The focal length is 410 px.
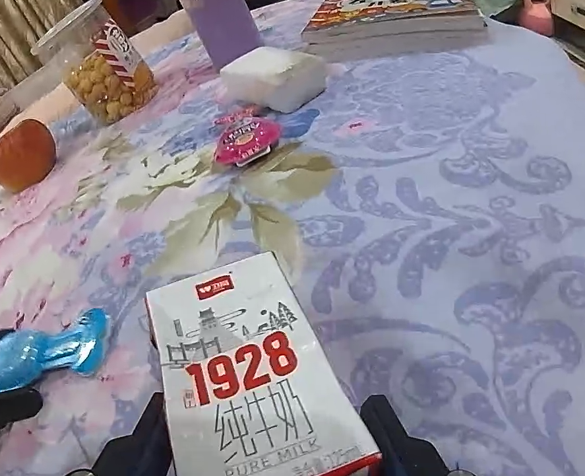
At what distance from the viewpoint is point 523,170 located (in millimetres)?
161

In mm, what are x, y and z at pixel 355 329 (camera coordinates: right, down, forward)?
(23, 32, 141)

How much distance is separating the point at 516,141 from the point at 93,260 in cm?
25.0

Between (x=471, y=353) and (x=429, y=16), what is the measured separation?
286 millimetres

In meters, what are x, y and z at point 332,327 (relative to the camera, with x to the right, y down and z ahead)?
(0.015, 0.032, 0.145)

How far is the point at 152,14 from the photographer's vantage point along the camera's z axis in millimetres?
3020

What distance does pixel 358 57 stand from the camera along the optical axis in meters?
0.323

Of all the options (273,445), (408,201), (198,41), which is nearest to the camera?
(273,445)

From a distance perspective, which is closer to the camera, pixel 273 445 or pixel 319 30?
pixel 273 445

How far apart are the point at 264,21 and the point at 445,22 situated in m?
0.330

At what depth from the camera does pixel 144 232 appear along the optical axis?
23.0 centimetres

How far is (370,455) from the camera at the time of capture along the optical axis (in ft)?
0.261

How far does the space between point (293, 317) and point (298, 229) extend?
75 mm

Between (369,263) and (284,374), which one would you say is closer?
(284,374)

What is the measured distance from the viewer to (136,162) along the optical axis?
31.2cm

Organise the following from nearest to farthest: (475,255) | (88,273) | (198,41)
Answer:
(475,255), (88,273), (198,41)

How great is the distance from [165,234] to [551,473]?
0.692ft

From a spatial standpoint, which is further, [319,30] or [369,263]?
[319,30]

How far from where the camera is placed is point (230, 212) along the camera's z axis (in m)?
0.212

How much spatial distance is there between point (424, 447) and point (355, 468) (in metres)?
0.018

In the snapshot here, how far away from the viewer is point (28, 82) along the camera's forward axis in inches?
84.97

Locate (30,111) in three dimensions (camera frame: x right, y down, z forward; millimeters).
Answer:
(-1385, -739, 1794)

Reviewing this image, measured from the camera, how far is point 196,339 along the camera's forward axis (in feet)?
0.370
